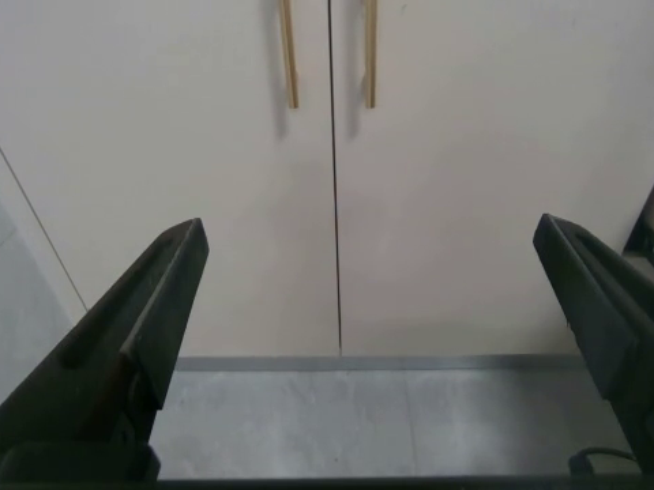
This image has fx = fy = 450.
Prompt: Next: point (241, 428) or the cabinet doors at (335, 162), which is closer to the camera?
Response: The cabinet doors at (335, 162).

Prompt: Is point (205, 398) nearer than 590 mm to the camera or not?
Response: No.

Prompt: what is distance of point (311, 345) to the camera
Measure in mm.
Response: Roughly 782 mm.

